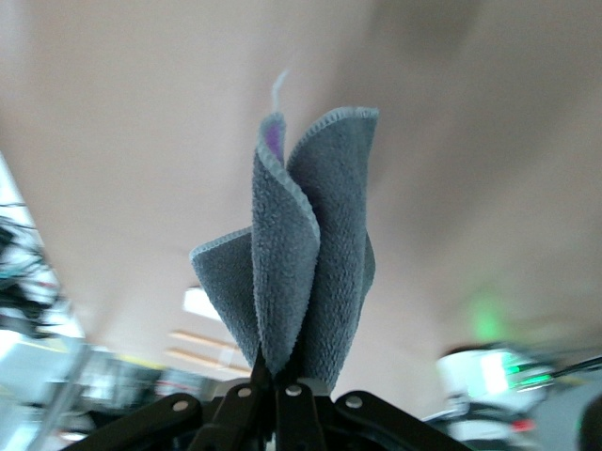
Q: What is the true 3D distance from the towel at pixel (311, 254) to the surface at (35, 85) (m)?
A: Close to 0.520 m.
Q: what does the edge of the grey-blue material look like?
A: lighter stitched border
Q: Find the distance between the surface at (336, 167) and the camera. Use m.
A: Roughly 0.148 m from the viewpoint.
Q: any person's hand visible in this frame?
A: no, none visible
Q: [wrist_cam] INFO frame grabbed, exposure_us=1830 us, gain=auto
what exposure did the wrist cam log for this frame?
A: The log shows an exposure of 1830 us.
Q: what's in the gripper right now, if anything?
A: a grey-blue cloth
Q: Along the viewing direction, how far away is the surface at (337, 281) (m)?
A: That's 0.144 m.
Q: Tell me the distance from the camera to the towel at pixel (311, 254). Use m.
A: Estimated at 0.142 m.
